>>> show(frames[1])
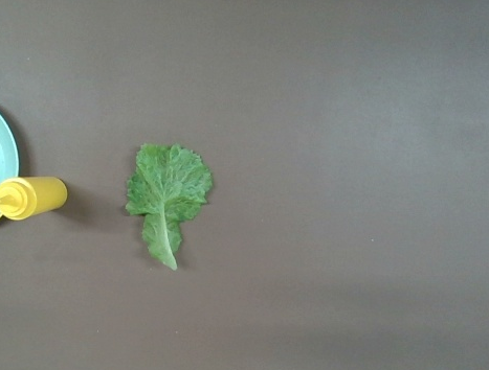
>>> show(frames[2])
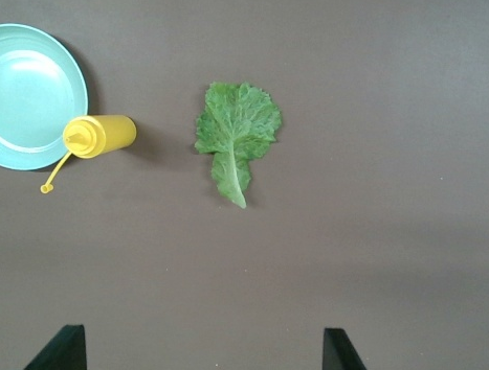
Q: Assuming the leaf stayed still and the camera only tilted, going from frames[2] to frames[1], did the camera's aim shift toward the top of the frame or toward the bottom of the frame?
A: toward the top of the frame
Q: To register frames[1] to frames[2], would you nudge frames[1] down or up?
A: up
